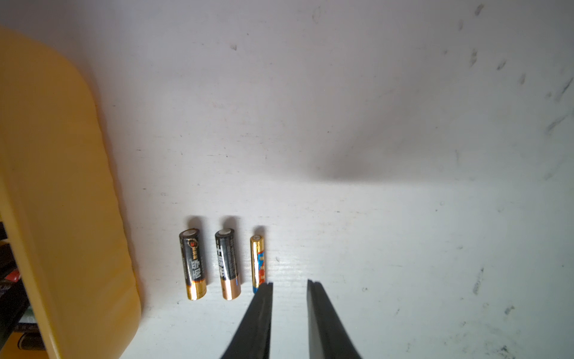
Prompt: What forward advance puts the fingertips level with the gold battery @ (258, 246) (cm)? Just the number.
Response: 4.7

Prompt: Is the gripper pointing at the gold battery @ (258, 246) tightly enough, meaning within 4.9 centimetres? (yes/no)
Response: yes

